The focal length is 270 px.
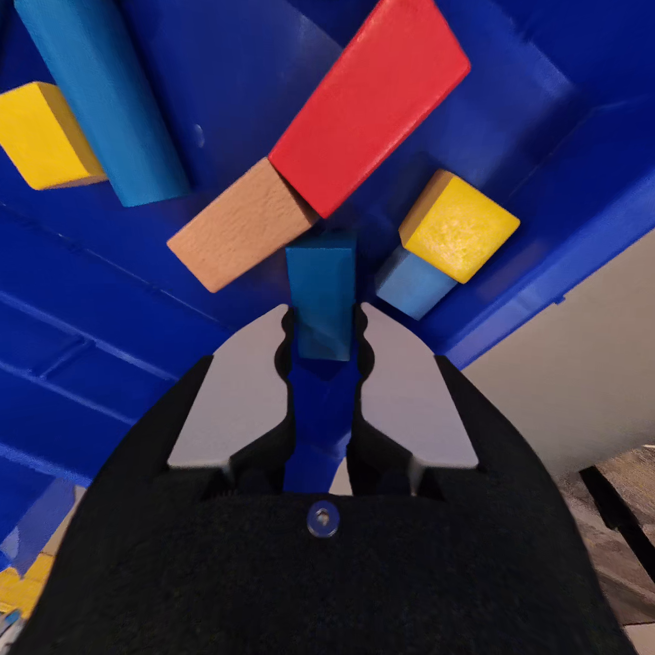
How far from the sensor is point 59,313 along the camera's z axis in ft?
0.436

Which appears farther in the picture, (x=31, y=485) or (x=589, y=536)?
(x=589, y=536)

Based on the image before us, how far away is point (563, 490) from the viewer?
1353mm

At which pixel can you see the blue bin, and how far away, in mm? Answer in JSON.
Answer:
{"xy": [531, 42], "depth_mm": 94}

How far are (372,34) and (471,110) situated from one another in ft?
0.171

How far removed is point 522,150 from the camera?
111 millimetres

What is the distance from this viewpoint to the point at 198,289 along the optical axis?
0.551 ft

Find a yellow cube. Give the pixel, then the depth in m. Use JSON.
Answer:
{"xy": [461, 227], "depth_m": 0.102}

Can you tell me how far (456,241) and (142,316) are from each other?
0.537ft

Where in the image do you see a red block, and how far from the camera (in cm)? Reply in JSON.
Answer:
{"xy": [368, 117], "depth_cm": 8.8}

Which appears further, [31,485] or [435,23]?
[31,485]

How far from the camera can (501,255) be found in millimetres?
108

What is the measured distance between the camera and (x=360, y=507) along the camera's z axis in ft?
0.166

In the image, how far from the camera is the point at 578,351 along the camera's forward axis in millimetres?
159

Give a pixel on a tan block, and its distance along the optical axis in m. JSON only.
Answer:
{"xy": [241, 227], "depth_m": 0.113}

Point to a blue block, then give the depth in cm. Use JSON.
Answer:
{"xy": [320, 283], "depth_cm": 11.6}

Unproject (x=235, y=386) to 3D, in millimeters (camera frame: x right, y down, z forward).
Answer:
(-27, 17, 81)

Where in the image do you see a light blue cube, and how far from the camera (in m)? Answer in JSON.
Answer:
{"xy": [411, 283], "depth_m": 0.122}

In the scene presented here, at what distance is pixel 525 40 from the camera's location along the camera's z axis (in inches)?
3.70

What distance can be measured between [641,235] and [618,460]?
68.98 inches

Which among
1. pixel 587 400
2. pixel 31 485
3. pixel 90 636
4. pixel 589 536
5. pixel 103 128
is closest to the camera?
pixel 90 636

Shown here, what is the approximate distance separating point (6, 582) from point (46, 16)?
1.167 m

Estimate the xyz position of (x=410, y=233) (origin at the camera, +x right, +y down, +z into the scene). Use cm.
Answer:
(3.3, -3.7, 10.8)
